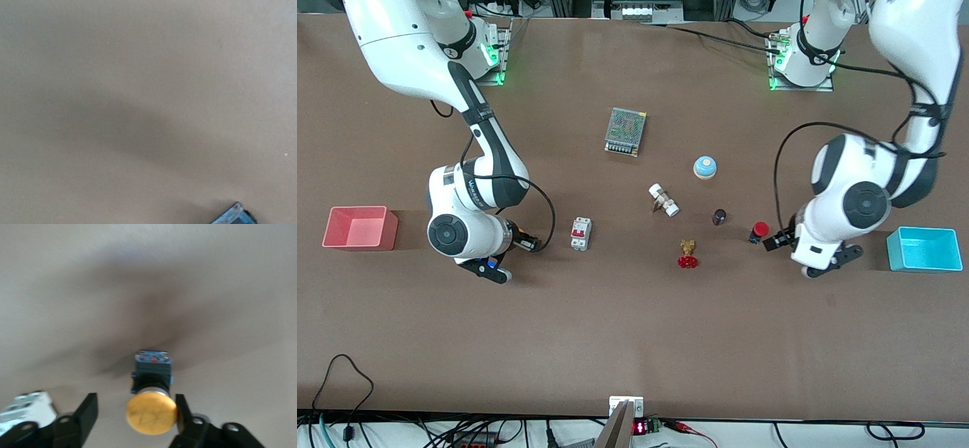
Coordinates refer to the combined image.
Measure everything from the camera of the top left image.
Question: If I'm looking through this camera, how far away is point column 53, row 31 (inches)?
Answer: 11.4

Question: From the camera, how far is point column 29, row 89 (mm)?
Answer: 303

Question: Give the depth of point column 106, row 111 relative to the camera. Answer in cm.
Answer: 29.5

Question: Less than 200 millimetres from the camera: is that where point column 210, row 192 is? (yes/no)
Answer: no

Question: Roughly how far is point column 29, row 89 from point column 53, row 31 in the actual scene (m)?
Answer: 0.046

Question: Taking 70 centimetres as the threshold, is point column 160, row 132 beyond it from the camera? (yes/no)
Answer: no

